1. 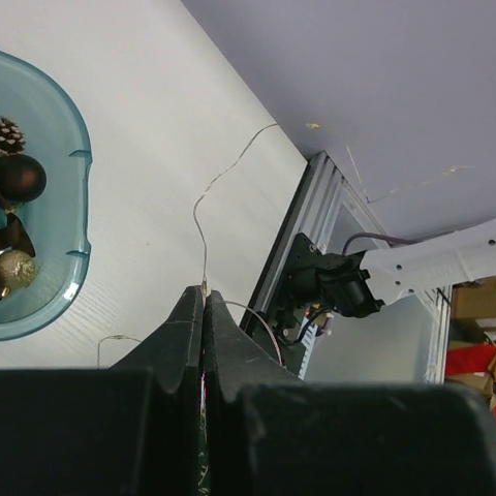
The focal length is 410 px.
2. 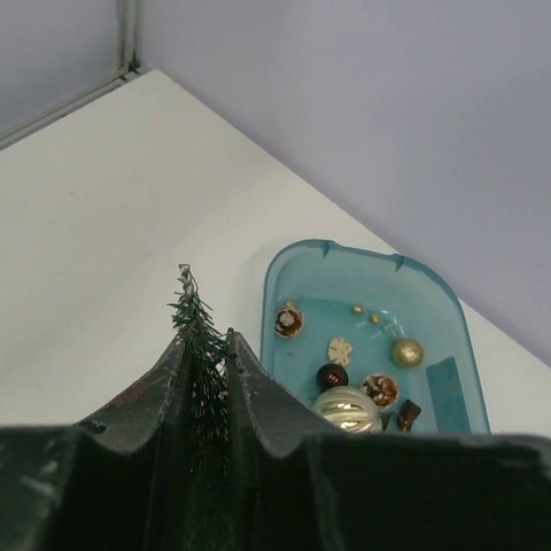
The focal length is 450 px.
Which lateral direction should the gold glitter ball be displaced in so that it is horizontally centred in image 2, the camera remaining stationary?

Left

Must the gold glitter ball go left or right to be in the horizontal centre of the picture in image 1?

Right

